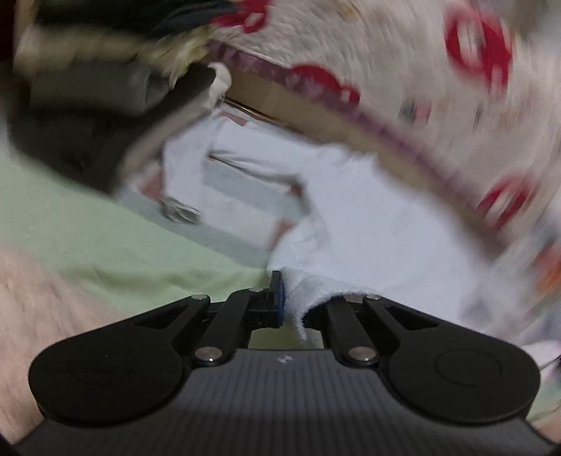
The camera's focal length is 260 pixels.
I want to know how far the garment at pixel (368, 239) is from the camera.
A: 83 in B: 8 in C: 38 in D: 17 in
D
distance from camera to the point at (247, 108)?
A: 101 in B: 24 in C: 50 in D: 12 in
B
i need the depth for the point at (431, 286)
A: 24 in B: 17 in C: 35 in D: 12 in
B
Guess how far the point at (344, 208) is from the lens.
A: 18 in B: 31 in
A
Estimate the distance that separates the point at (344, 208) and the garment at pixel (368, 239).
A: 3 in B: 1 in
A
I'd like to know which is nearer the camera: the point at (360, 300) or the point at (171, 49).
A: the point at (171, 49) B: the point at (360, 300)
B
